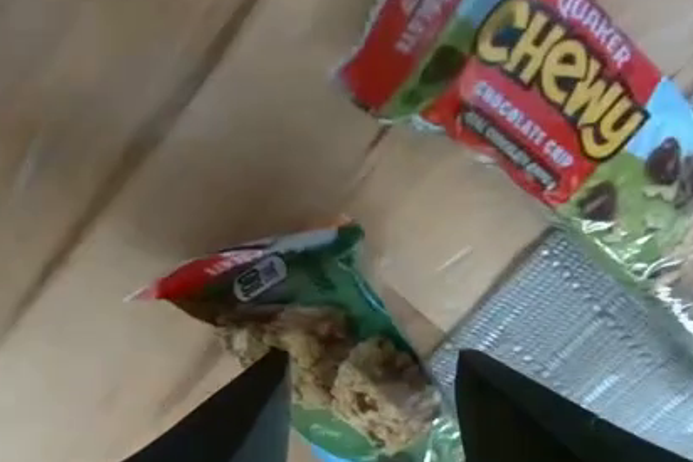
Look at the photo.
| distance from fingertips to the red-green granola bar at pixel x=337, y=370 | 0.01 metres |
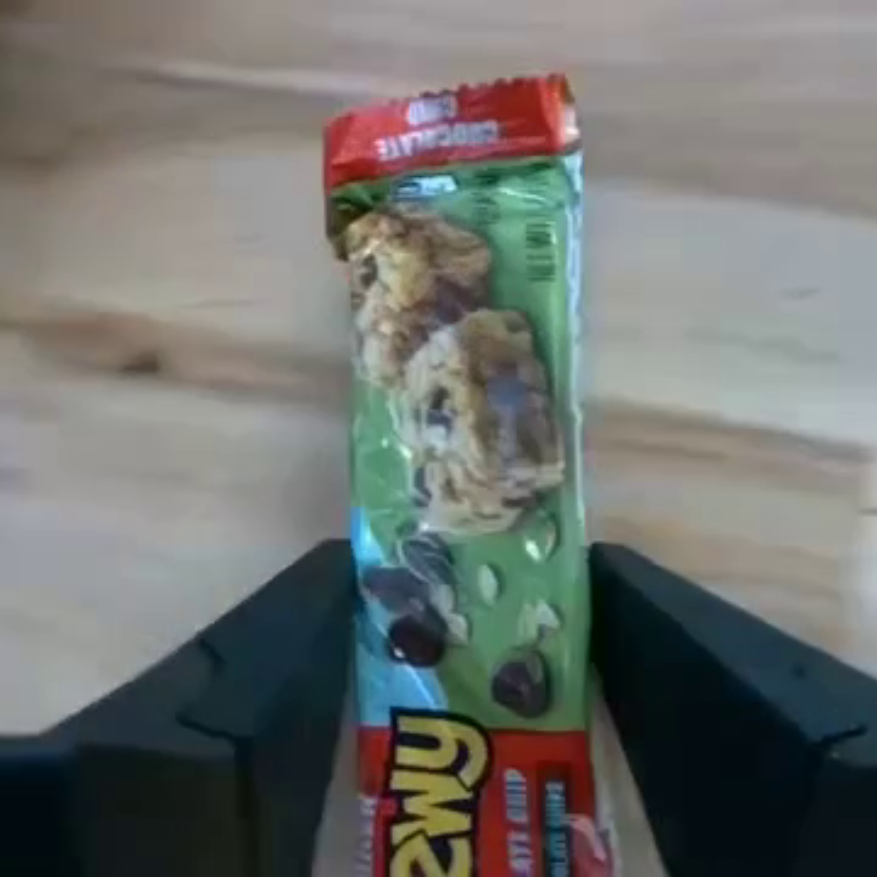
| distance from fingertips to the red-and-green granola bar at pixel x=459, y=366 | 0.04 metres |
